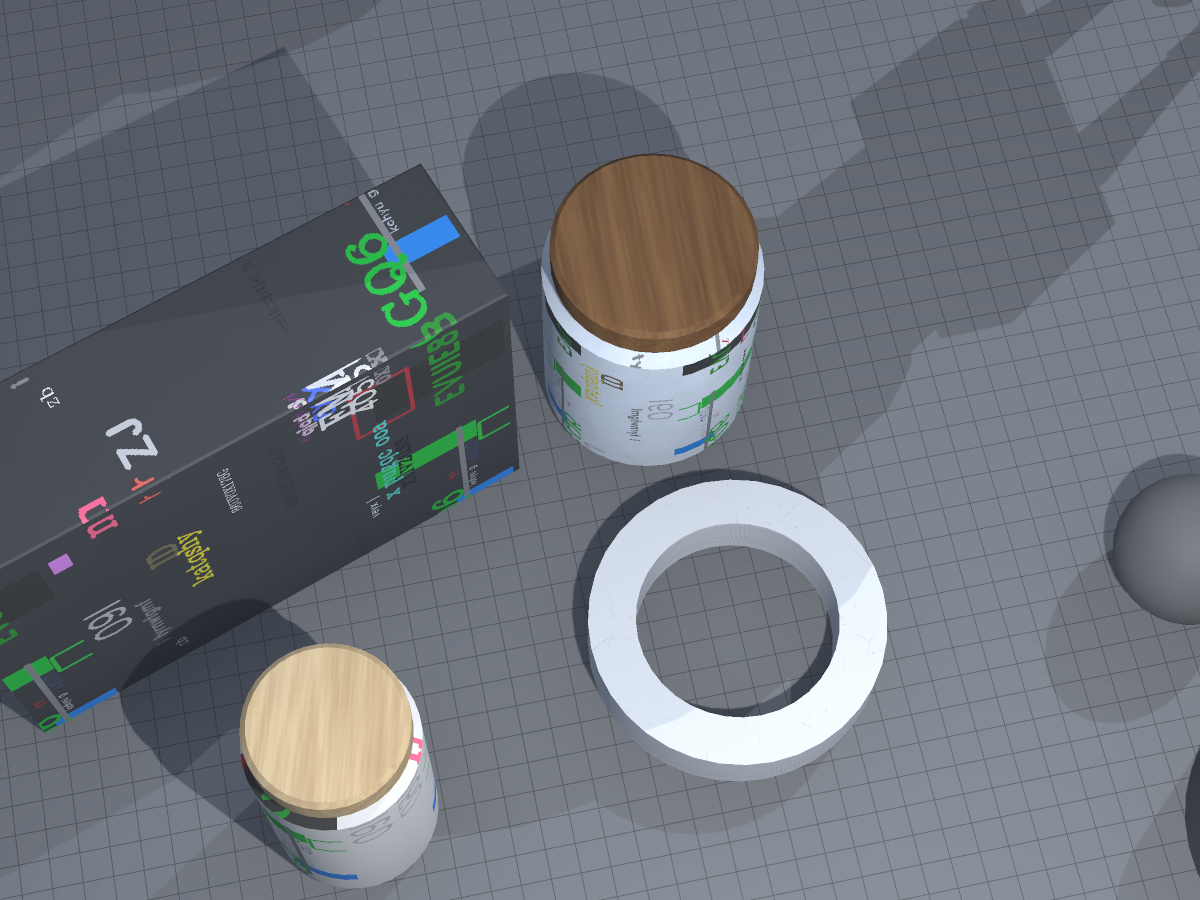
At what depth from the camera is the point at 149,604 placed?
793mm

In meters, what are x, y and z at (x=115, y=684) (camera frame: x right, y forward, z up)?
(-0.181, 0.838, -0.088)

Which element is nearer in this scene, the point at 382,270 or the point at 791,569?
the point at 382,270

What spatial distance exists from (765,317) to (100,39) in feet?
1.016

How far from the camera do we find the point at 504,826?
2.718 ft

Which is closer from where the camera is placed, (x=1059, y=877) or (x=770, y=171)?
(x=1059, y=877)

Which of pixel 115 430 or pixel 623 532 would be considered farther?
pixel 623 532

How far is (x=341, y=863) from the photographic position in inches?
30.50

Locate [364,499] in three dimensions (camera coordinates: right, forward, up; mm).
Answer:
(-86, 821, -18)

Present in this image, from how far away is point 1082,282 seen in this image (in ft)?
3.011

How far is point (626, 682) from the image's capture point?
82.5 centimetres

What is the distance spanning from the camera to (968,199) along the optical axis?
0.932 meters

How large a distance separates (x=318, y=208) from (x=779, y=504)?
23.3cm

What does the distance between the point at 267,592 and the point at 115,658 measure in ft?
0.205

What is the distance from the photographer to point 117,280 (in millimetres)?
914

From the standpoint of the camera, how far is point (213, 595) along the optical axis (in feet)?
2.685

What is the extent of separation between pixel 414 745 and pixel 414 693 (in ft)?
0.364

